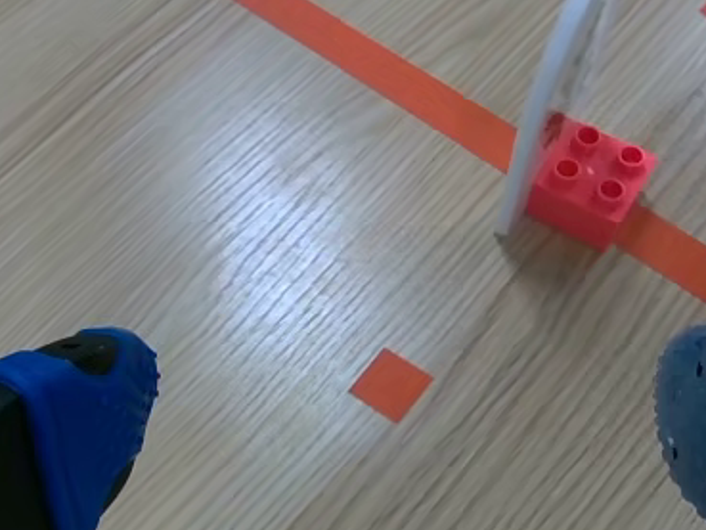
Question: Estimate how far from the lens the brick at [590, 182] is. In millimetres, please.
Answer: 253 mm

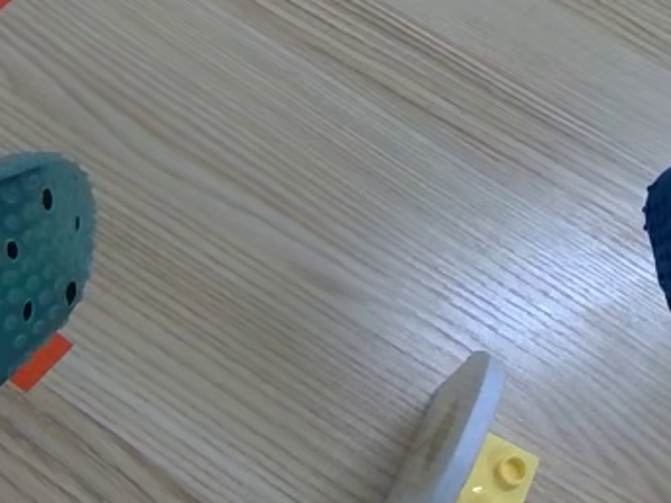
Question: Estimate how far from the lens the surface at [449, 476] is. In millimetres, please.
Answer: 185 mm

